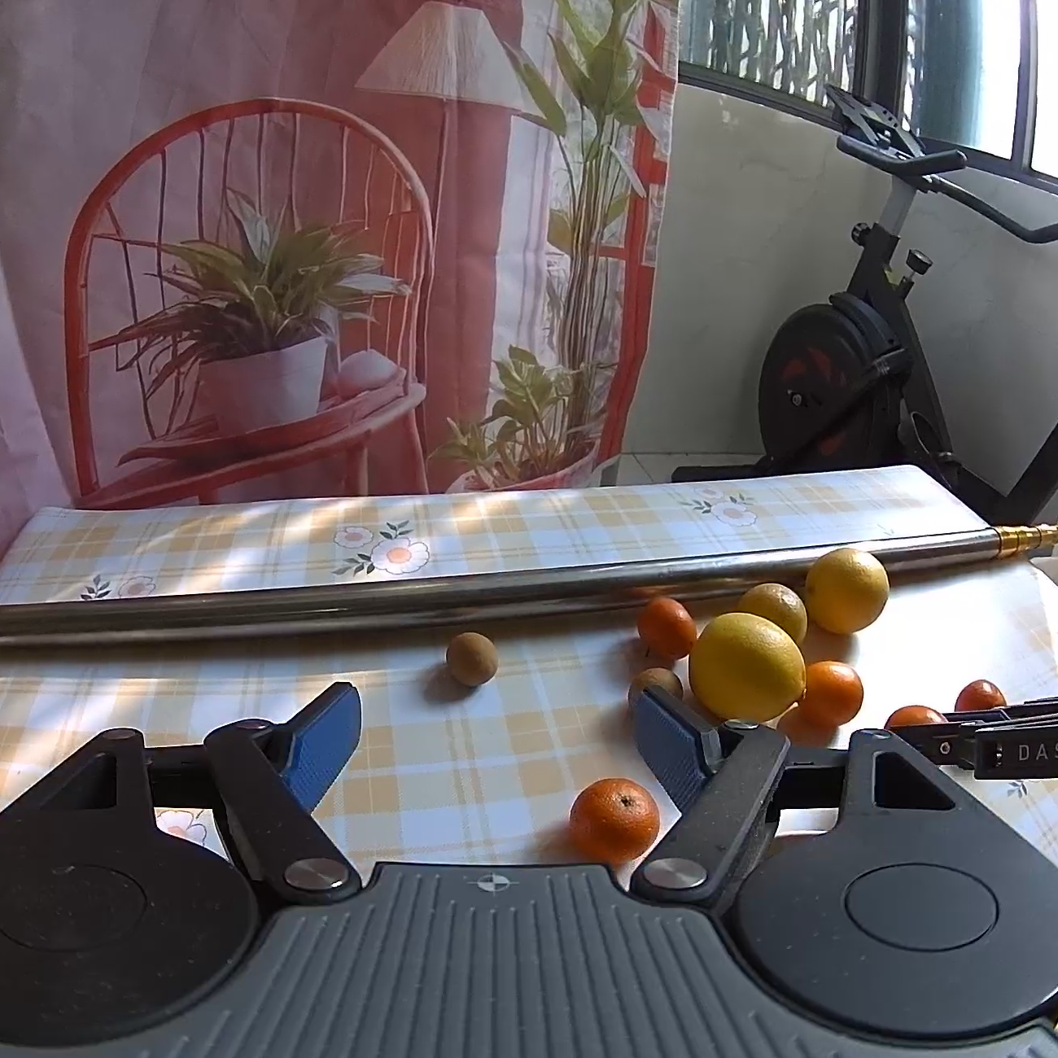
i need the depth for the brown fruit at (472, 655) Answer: 30.5 cm
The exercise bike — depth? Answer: 108.8 cm
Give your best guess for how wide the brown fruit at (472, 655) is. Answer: 2.6 cm
